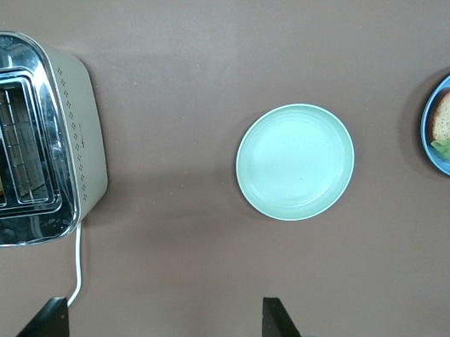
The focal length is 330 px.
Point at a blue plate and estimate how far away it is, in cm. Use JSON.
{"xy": [442, 89], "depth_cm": 53.6}
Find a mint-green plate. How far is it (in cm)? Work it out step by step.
Pixel: (295, 163)
Opposite edges: (236, 162), (353, 162)
Apparent span = 353 − 236 = 117 px
Real span ≈ 19.8 cm
Distance from the camera = focal length × real span / apparent span = 330 × 19.8 / 117 = 55.8 cm
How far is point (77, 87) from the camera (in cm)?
44.7
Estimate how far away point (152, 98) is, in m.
0.545
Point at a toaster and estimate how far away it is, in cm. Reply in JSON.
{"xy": [30, 87], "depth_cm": 36.1}
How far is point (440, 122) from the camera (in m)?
0.540
